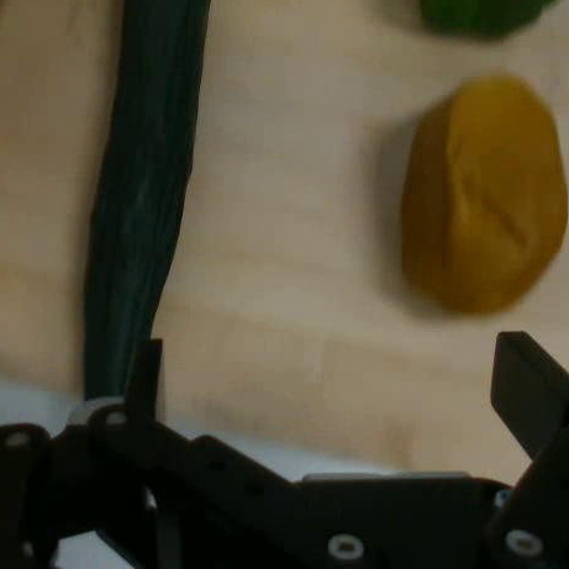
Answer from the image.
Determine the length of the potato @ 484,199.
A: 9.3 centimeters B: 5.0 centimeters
A
